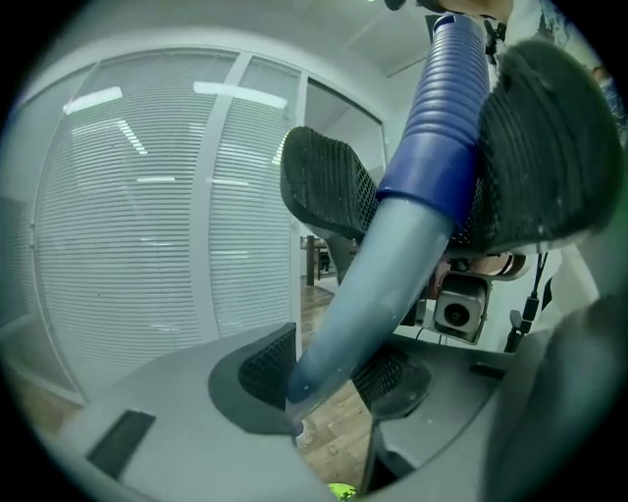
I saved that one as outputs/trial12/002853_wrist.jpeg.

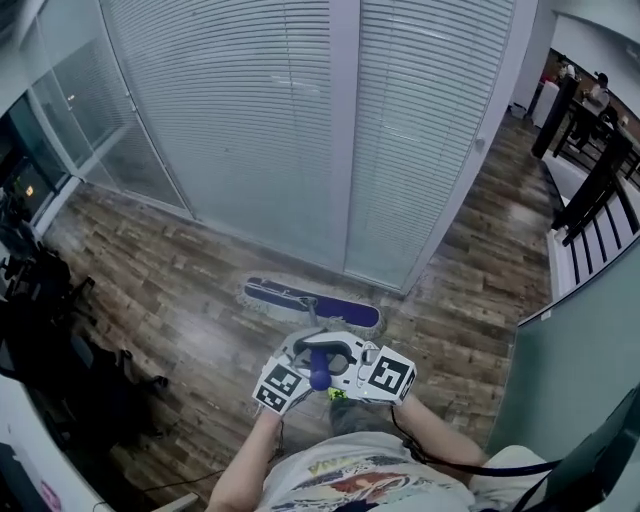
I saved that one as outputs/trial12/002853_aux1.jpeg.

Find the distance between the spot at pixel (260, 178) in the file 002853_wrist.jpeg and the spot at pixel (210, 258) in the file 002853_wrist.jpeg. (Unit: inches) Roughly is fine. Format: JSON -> {"answer_in": 19}
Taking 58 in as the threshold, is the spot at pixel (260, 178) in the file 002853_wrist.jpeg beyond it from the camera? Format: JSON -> {"answer": false}
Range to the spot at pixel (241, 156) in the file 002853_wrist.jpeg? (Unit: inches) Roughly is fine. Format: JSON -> {"answer_in": 26}
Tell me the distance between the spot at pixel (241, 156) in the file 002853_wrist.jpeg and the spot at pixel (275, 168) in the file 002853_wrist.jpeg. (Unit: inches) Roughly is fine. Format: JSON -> {"answer_in": 8}
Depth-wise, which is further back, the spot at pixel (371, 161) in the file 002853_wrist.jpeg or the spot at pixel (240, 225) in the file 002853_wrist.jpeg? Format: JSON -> {"answer": "spot at pixel (371, 161) in the file 002853_wrist.jpeg"}
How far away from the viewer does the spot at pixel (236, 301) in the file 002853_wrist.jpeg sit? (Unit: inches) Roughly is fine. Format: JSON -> {"answer_in": 28}
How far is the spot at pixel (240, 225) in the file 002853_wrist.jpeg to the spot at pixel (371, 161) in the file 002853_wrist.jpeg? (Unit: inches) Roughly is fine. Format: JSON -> {"answer_in": 90}
